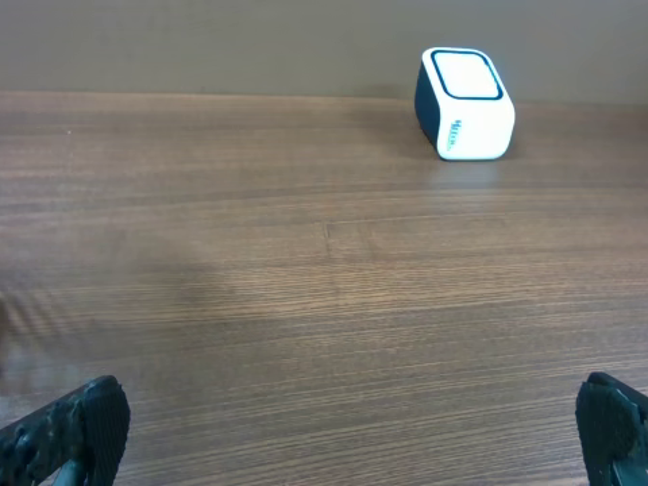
Who's farther from the camera here, the point at [597, 458] or the point at [435, 33]? Reply in plain English. -> Of the point at [597, 458] and the point at [435, 33], the one sitting further away is the point at [435, 33].
how far the point at [597, 458] from the point at [72, 296]
(Unit: centimetres) Reply in plain English. -> The distance separating the point at [597, 458] and the point at [72, 296] is roughly 32.0 centimetres.
which of the point at [134, 201] and the point at [532, 127] does the camera see from farther away
Reply in plain English. -> Comparing the point at [532, 127] and the point at [134, 201], the more distant object is the point at [532, 127].
What is the direct line distance between the point at [38, 182] and the point at [174, 234]? (Unit: centimetres) Reply in plain English. -> Taking depth into account, the point at [38, 182] and the point at [174, 234] are 14.8 centimetres apart.
Please estimate how far the point at [532, 127] lies from the point at [134, 201]. (Unit: centimetres) Reply in plain English. -> The real-world distance between the point at [532, 127] and the point at [134, 201] is approximately 49.2 centimetres.
How far back is the point at [174, 234] relative to the point at [72, 296], as seen by the camera? (Unit: centimetres) Reply in plain English. -> Along the viewing axis, the point at [174, 234] lies beyond the point at [72, 296] by 5.5 centimetres.
Range to the point at [38, 182]? (Unit: centimetres) Reply in plain English. -> The photo places the point at [38, 182] at a depth of 40.8 centimetres.
